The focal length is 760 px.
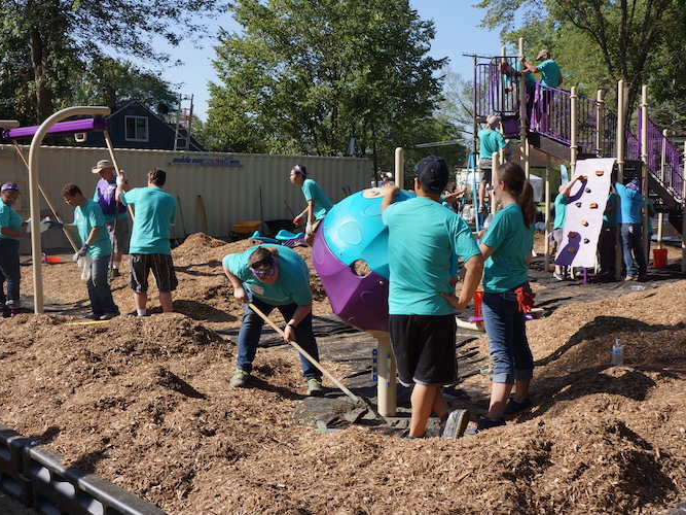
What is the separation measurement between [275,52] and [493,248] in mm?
27622

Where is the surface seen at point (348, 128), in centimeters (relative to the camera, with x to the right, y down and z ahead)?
(22, -551, 3234)

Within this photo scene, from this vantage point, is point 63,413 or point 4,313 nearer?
point 63,413

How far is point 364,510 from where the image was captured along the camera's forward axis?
11.1 ft

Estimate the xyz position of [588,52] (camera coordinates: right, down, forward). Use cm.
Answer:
(1039, -868, 3200)

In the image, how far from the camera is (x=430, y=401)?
4509mm

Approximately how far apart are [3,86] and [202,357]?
81.4 feet

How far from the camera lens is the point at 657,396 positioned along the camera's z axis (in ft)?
15.4

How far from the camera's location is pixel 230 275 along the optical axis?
597cm

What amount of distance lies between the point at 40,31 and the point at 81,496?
917 inches

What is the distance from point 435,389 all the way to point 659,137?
15120mm

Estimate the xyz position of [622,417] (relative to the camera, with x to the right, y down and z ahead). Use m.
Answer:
(1.65, 0.94, 4.45)

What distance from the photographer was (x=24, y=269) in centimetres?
1358

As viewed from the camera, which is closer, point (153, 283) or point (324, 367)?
point (324, 367)

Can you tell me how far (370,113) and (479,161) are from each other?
20.3 metres

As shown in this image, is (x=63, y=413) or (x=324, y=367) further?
(x=324, y=367)

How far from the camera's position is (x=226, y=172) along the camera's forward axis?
1982 centimetres

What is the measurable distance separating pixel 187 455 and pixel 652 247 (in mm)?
16702

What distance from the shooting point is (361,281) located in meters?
4.91

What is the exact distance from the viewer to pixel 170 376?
5488mm

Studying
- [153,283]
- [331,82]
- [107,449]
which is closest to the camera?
[107,449]

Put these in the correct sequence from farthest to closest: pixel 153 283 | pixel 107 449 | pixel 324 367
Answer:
pixel 153 283, pixel 324 367, pixel 107 449

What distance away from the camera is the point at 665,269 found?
46.2ft
